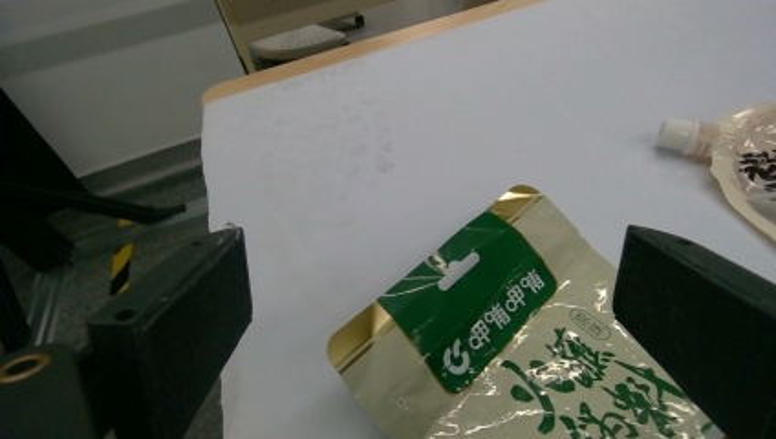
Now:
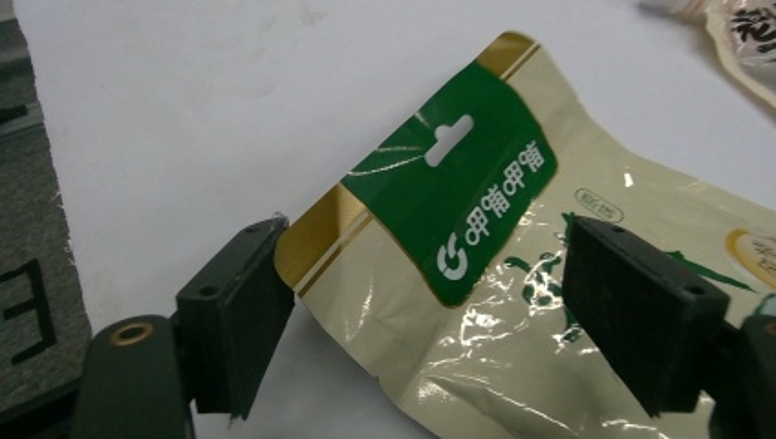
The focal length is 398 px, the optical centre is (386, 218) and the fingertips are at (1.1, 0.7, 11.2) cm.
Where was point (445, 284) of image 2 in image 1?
[449, 376]
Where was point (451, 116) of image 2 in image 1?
[461, 253]
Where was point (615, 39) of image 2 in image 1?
[630, 178]
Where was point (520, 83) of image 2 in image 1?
[524, 225]
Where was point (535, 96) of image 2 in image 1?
[537, 234]
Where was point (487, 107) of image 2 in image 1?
[493, 245]
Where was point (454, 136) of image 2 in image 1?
[463, 268]
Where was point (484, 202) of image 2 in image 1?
[487, 316]
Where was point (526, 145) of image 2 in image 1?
[527, 272]
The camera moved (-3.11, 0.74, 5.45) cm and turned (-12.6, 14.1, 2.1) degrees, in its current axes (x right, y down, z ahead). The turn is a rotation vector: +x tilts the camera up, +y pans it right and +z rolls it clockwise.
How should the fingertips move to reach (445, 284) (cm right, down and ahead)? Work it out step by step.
Match in image 1: (449, 376)
Lens distortion: small
Without the rotation = (449, 376) rotated by (12.6, -14.1, -2.1) degrees = (353, 280)
Disparity in x = 353 - 445 = -92 px
Pixels from centre = 353 - 386 = -33 px
Depth = (focal length * move right - pixels from centre * move ahead) / disparity = (398 * (-3.11) - (-33) * 5.45) / (-92) = (-1237.78 - (-179.85)) / (-92) = -1057.93 / (-92) = 11.5 cm
Right of the camera = (x - centre x) * depth / focal length = (445 - 386) * 11.5 / 398 = 1.7 cm
Down from the camera = (y - centre y) * depth / focal length = (284 - 218) * 11.5 / 398 = 1.9 cm
Offset = (right, down, depth) - fingertips = (1.7, 1.9, 11.5) - (1.1, 0.7, 11.2) = (0.6, 1.2, 0.3) cm
Between the fingers? maybe
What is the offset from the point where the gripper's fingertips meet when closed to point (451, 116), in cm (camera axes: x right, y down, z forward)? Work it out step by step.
Match in image 1: (461, 253)
Lens distortion: small
Without the rotation = (461, 253) rotated by (12.6, -14.1, -2.1) degrees = (362, 164)
Disparity in x = 362 - 451 = -89 px
Pixels from centre = 362 - 386 = -24 px
Depth = (focal length * move right - pixels from centre * move ahead) / disparity = (398 * (-3.11) - (-24) * 5.45) / (-89) = (-1237.78 - (-130.8)) / (-89) = -1106.98 / (-89) = 12.4 cm
Right of the camera = (x - centre x) * depth / focal length = (451 - 386) * 12.4 / 398 = 2.0 cm
Down from the camera = (y - centre y) * depth / focal length = (116 - 218) * 12.4 / 398 = -3.2 cm
Offset = (right, down, depth) - fingertips = (2.0, -3.2, 12.4) - (1.1, 0.7, 11.2) = (0.9, -3.9, 1.2) cm
Between the fingers? no
